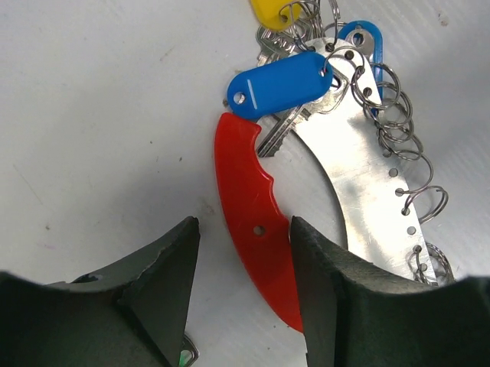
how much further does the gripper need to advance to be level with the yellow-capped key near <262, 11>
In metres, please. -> 0.073
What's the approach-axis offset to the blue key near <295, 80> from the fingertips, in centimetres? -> 4.3
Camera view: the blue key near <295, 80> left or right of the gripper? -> right
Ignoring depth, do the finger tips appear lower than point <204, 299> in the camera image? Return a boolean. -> false
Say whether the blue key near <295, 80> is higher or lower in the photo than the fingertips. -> higher
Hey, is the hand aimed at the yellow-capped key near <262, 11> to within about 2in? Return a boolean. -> false
